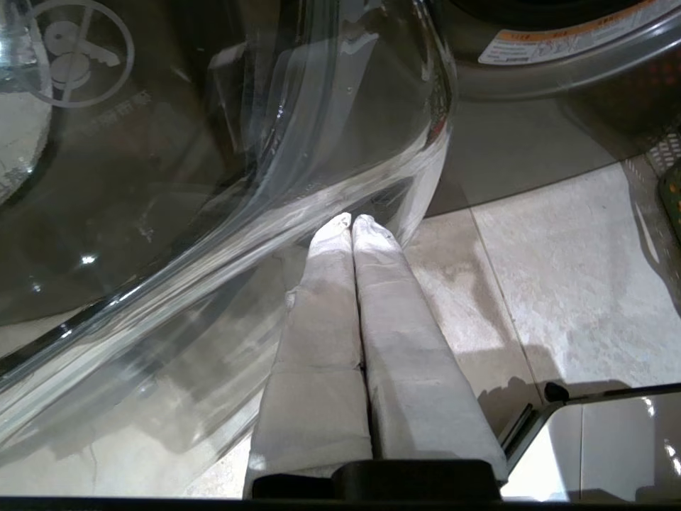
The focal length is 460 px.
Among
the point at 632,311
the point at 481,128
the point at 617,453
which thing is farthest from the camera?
the point at 632,311

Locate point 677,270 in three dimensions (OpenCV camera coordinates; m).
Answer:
(0.549, 0.024, 0.791)

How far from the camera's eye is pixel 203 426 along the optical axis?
2.248 ft

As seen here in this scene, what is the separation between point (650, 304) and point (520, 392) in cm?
26.0

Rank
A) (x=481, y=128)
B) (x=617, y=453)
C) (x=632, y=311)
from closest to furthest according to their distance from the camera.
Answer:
(x=617, y=453)
(x=481, y=128)
(x=632, y=311)

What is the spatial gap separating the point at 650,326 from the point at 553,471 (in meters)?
0.439

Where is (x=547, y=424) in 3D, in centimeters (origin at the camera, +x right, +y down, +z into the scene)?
(19.4, 15.9, 44.8)

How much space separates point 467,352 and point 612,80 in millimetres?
416

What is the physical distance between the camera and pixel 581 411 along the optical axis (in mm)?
453

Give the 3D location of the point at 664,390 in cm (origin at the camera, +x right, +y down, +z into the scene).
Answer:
(31.6, 13.3, 47.2)

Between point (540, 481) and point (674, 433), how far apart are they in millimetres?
139

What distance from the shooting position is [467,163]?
2.148ft

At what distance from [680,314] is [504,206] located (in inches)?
12.40

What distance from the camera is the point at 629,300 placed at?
30.32 inches

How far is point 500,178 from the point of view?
2.401ft

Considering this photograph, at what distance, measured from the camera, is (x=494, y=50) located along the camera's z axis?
1.657 ft

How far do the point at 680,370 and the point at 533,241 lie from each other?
0.284m

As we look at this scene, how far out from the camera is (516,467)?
0.435m

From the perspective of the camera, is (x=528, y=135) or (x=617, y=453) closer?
(x=617, y=453)

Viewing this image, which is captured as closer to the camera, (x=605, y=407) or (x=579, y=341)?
(x=605, y=407)

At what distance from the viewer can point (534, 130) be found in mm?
623

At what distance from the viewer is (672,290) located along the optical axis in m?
0.776

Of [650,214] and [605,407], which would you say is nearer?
[605,407]
